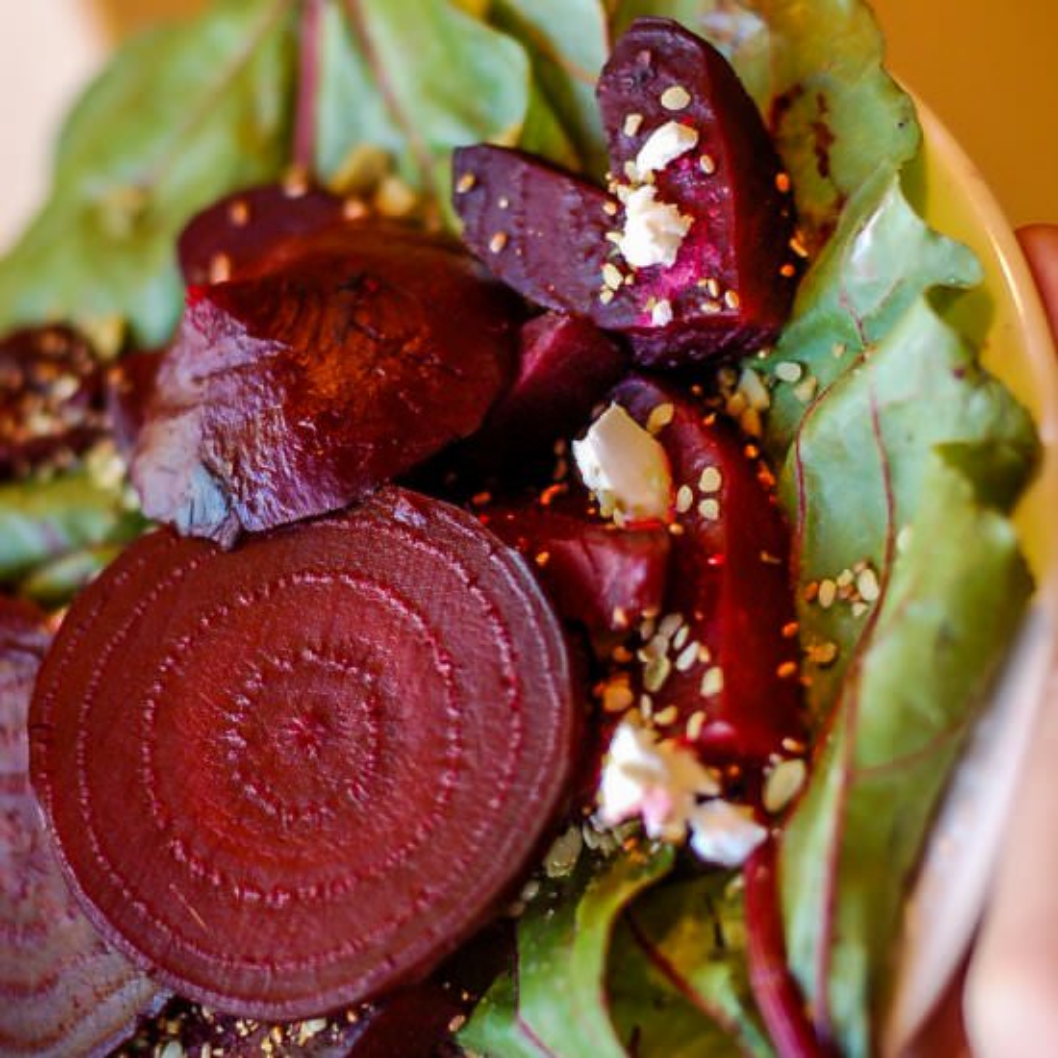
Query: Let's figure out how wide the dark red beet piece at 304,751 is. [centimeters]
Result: Maybe 5.6 cm.
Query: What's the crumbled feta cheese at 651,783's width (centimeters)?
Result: About 1.0 cm across.
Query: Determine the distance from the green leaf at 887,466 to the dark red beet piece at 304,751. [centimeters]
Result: ~7.0 cm
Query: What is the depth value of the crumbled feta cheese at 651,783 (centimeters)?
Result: 20.7 cm from the camera.
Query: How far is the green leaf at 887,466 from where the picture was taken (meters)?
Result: 0.217 m.
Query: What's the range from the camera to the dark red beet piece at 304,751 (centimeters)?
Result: I'd say 22.8 cm.
